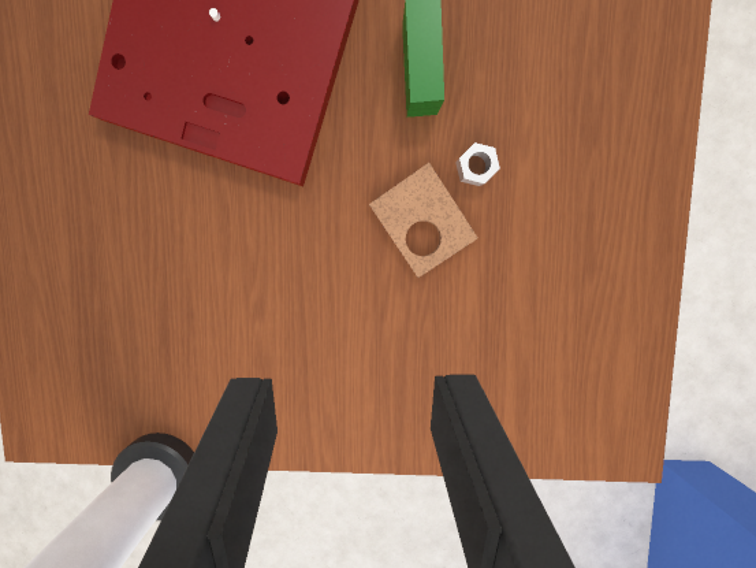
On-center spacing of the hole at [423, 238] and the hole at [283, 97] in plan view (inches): 7 inches
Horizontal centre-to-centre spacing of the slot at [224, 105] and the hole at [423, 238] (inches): 9 inches
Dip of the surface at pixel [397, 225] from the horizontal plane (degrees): 0°
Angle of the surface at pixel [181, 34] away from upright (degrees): 90°
